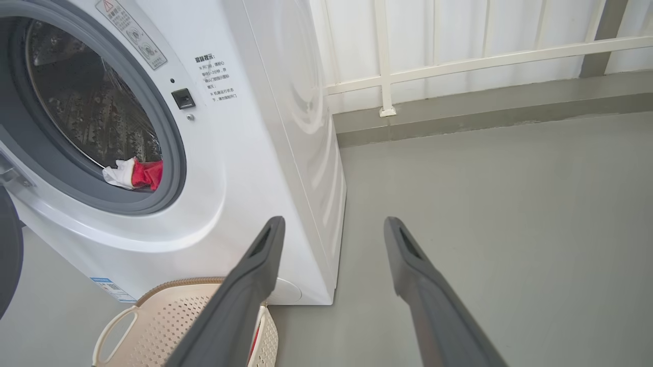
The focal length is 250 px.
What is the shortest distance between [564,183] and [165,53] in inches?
34.20

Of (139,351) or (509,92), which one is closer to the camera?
(139,351)

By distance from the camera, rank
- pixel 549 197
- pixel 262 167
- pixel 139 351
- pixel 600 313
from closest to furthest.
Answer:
1. pixel 262 167
2. pixel 600 313
3. pixel 139 351
4. pixel 549 197

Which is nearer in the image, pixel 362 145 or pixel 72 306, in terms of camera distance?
pixel 72 306

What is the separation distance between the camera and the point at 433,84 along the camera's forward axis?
1039mm

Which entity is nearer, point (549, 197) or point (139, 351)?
point (139, 351)

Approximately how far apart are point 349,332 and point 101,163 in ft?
1.85

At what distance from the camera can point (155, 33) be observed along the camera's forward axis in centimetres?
25.1

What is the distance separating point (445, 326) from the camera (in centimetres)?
6.1

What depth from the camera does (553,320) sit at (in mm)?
399

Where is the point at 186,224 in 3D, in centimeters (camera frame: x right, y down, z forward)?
(-23.1, 6.9, 42.3)

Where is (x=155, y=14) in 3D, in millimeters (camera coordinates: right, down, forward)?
(-155, -156, 226)

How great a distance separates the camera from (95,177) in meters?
0.45

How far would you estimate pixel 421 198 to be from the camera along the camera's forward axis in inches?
27.78

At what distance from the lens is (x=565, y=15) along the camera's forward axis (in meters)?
0.82

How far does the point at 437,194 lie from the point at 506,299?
315 mm

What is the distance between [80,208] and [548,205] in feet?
3.20

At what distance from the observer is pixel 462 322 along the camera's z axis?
0.06 metres

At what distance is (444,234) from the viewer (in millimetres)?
590

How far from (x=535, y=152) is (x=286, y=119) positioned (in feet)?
2.62

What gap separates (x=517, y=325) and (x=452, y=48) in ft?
3.02

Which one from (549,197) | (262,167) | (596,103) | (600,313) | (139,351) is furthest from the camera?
(596,103)

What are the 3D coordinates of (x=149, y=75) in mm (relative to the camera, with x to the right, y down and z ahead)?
(-196, -122, 279)
